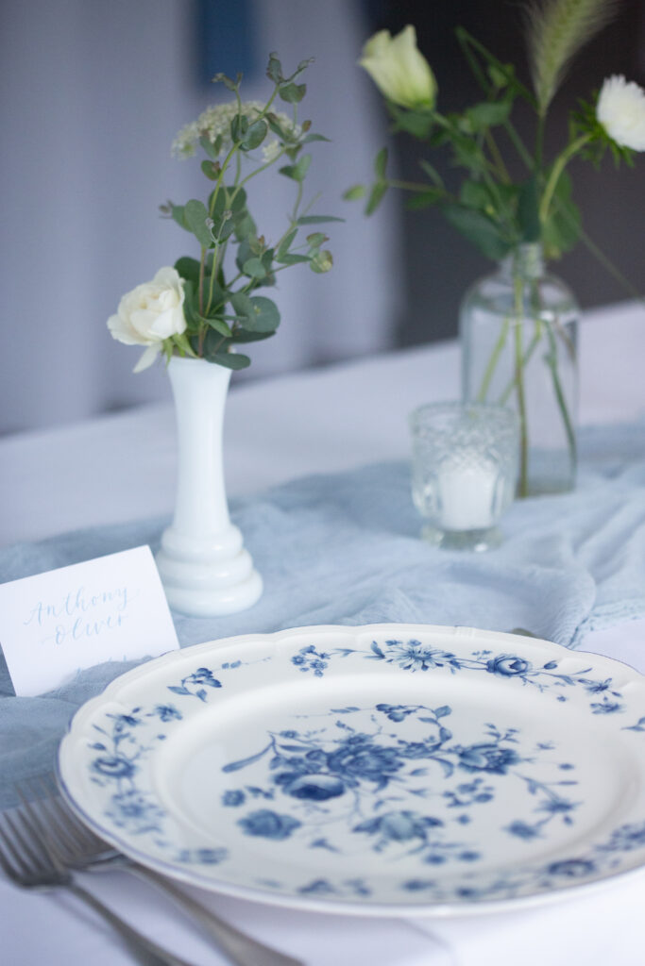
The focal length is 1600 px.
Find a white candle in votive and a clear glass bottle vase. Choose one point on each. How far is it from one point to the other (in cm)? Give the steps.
White candle in votive: pixel (466, 495), depth ≈ 100.0 cm
Clear glass bottle vase: pixel (525, 362), depth ≈ 109.2 cm
Gap across the image ≈ 10.3 cm
Depth gap = 109.2 - 100.0 = 9.2 cm
Total distance = √(gap across the image² + depth gap²) = √(10.3² + 9.2²) = 13.8 cm
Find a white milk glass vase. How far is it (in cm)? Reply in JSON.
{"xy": [203, 504], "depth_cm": 92.9}
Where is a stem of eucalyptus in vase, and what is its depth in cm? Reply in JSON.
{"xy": [227, 225], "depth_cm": 85.3}
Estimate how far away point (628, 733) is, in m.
0.760
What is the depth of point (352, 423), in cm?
131.0
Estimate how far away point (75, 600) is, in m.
0.853
